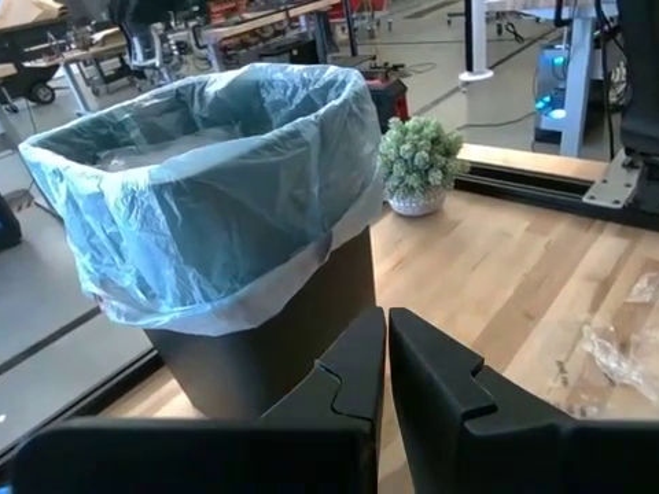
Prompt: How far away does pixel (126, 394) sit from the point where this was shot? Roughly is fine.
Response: Approximately 49 centimeters.

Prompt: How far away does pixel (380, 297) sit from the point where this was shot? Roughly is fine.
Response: Approximately 56 centimeters.

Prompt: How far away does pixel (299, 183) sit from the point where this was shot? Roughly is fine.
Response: Approximately 26 centimeters.

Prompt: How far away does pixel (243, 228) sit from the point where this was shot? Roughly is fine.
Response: Approximately 24 centimeters.

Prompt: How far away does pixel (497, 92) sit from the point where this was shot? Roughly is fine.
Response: Approximately 326 centimeters.

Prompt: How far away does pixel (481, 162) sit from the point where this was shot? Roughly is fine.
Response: Approximately 78 centimeters.

